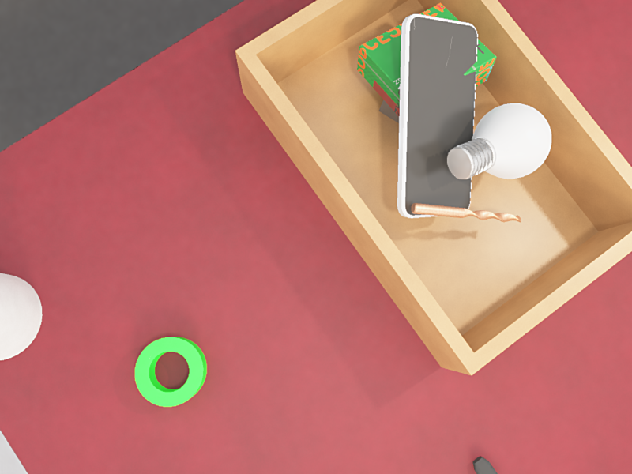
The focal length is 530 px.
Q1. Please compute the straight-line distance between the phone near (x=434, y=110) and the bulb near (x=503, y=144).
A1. About 2.3 inches

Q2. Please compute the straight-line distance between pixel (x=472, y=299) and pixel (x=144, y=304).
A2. About 11.1 inches

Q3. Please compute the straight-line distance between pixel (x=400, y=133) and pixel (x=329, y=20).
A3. About 4.7 inches

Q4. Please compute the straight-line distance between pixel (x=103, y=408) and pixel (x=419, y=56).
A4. About 14.7 inches

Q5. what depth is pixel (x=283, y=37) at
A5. About 16.4 inches

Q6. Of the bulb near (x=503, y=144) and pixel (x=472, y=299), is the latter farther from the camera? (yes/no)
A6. Yes

